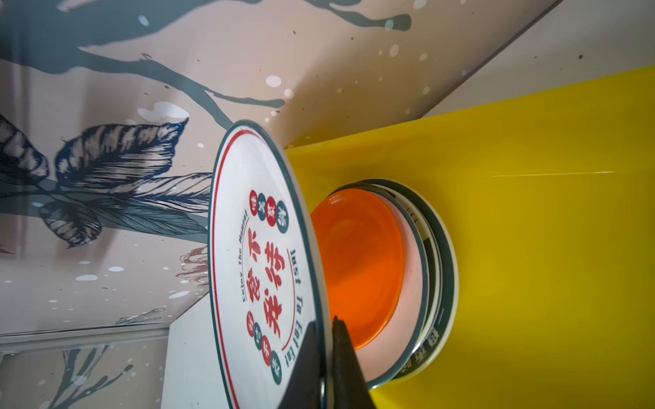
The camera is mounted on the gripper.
Q: Could you figure out which of pixel (157, 376) and pixel (295, 124) is farther away?
[A] pixel (295, 124)
[B] pixel (157, 376)
A: B
Q: Ranking pixel (426, 85) and pixel (268, 314) by distance from the camera, which comes out farther?
[A] pixel (268, 314)
[B] pixel (426, 85)
A: B
Q: Depth reading at pixel (441, 125)?
[A] 6.2 in
[B] 3.4 in
[C] 11.3 in
A: A
Q: Compute the depth of pixel (382, 216) in camera coordinates.
[A] 3.9 in
[B] 12.2 in
[C] 8.3 in
[D] 5.7 in
A: C
Q: how far away is pixel (65, 58) from the camera in this shot
[A] 5.1 in
[B] 7.3 in
[C] 3.5 in
[D] 10.7 in
A: B
Q: Based on this photo, what's the distance between pixel (65, 58) and pixel (268, 314)?
[A] 5.5 in
[B] 9.9 in
[C] 17.9 in
[D] 3.0 in
A: B
